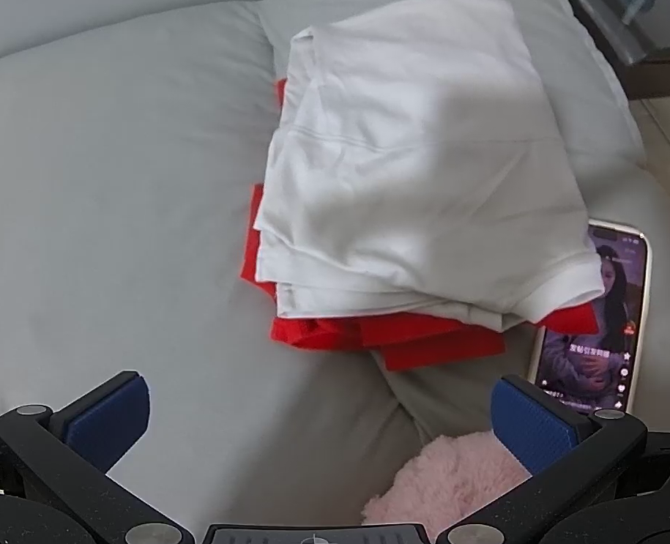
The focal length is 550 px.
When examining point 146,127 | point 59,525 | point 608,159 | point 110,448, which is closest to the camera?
point 59,525

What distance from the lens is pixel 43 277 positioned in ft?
1.275

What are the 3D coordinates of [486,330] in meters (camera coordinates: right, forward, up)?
(0.099, 0.346, -0.038)

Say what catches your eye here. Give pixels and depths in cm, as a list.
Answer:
- folded white garment (419,167): 36.2 cm
- folded red garment (382,339): 36.1 cm
- lit phone (605,332): 34.9 cm
- grey sofa seat (38,203): 42.2 cm

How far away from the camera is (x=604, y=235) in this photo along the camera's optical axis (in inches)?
14.50

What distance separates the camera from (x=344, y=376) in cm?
36.9

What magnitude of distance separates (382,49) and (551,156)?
0.490 feet

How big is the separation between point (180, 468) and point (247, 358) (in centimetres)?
8.9

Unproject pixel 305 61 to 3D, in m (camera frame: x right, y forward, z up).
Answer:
(-0.023, 0.414, 0.168)

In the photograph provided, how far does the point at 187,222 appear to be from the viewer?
1.381ft

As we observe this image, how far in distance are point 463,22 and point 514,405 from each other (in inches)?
14.13

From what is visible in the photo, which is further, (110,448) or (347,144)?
(347,144)

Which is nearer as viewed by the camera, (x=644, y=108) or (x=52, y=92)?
(x=52, y=92)

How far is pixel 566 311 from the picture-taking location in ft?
1.088

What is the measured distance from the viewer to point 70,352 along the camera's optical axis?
1.182 feet

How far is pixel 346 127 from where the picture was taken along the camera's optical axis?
1.228 ft

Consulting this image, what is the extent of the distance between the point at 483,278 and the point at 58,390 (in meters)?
0.297

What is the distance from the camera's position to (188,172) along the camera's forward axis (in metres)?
0.445
